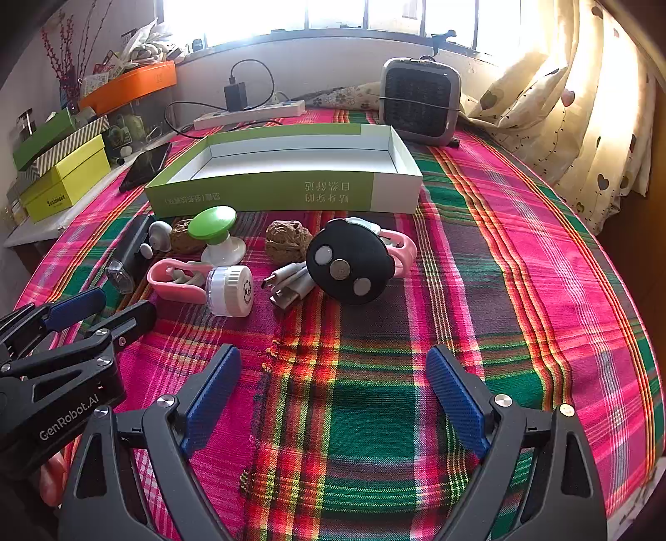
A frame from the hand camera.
Was the camera aimed too far left to have the green-capped plastic knob centred?
No
If the gripper drifted off the green-capped plastic knob and ended up over the round black toy, which way did it drift, left or right?
Right
